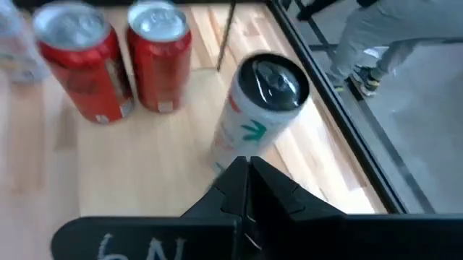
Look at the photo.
Query: If every pixel's x is replaced by image width minus x, does the silver can at (23, 65) then sit to the right or left of the black lid?
Result: Right.
Query: If the camera focused exactly on the silver can at (23, 65), would the black lid be blurred because it lies in front of the focus or behind the focus?
Result: In front of the focus.
Query: Does the silver can at (23, 65) fail to be nearer the lens than the dark-lidded can at (268, 97)?
Result: Yes.
Query: A person faces the camera. To push the black lid toward the silver can at (23, 65), which way should they slide it, their left or right?
Result: Right.
